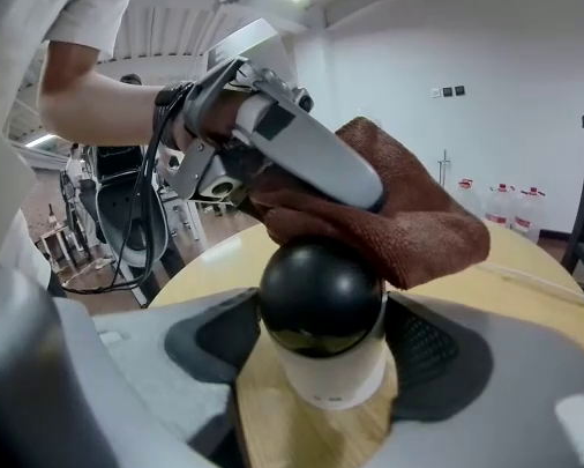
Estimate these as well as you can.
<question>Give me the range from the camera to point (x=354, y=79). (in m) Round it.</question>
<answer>Close to 1.37 m.</answer>
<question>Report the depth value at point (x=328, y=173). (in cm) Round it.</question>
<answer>I'd estimate 9 cm.</answer>
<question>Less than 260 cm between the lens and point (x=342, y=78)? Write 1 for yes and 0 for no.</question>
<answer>1</answer>
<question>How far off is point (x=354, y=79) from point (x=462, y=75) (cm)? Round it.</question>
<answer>Somewhere around 110 cm.</answer>
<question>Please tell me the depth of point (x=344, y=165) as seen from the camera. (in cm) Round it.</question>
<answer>Point (x=344, y=165) sits about 9 cm away.</answer>
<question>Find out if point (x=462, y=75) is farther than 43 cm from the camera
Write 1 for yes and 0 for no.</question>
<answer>1</answer>
